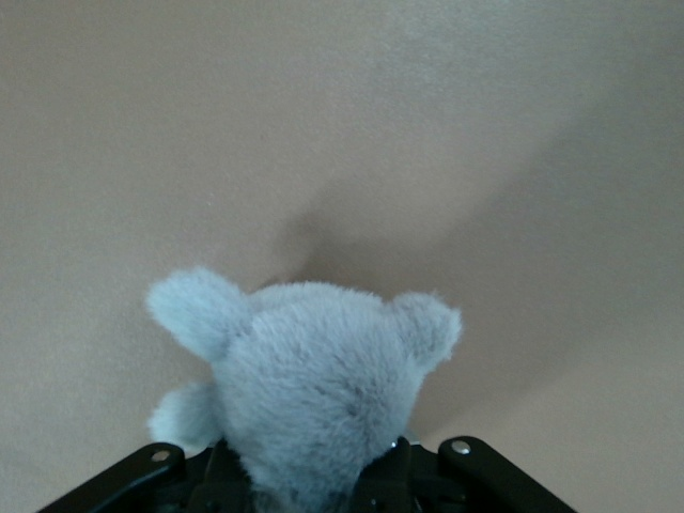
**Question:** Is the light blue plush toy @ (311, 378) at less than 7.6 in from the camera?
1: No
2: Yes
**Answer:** 2

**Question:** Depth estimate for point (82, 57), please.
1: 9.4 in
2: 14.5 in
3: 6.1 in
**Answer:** 3

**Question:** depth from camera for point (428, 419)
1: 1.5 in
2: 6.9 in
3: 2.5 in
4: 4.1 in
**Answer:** 2

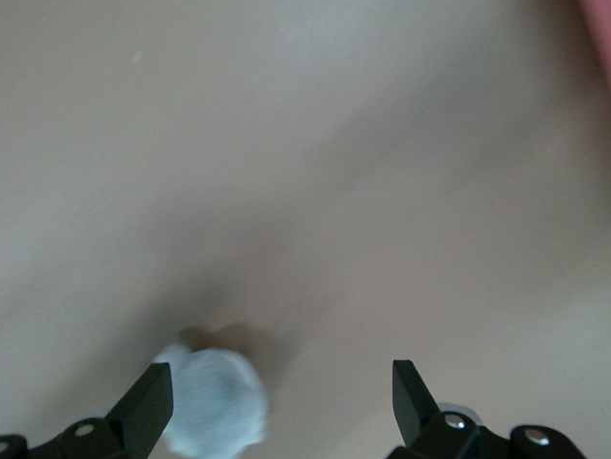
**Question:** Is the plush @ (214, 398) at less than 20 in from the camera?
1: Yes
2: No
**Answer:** 1

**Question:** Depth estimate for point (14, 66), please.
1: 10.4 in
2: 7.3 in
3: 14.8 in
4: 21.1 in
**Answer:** 1

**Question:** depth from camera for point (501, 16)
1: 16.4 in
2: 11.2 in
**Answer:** 2

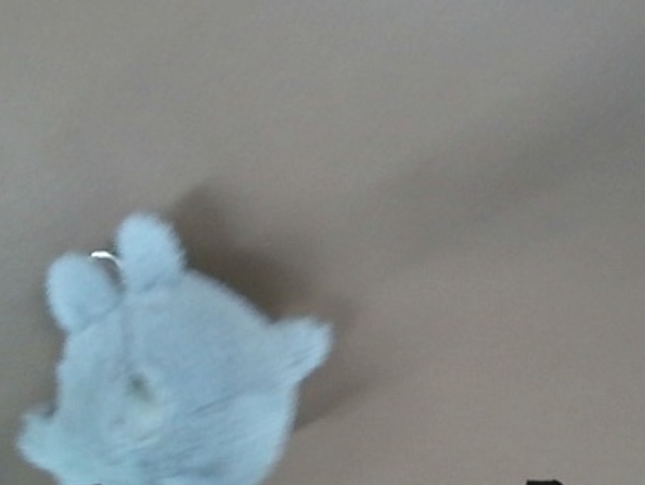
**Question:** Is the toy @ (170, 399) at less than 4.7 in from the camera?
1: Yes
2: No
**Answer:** 2

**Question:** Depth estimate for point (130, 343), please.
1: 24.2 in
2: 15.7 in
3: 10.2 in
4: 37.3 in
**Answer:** 3

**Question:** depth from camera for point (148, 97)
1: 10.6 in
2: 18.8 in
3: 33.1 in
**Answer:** 1

